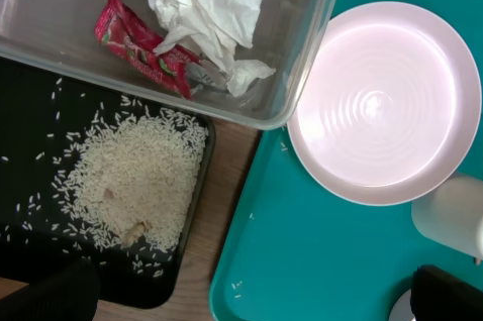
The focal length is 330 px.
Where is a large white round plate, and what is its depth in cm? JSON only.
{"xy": [384, 120], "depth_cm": 32.1}
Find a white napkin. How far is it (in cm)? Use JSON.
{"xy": [207, 8], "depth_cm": 24.8}
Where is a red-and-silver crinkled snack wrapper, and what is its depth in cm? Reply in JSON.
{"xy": [124, 33], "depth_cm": 24.7}
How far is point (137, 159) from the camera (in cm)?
30.8
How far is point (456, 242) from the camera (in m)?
0.284
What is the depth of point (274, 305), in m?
0.341
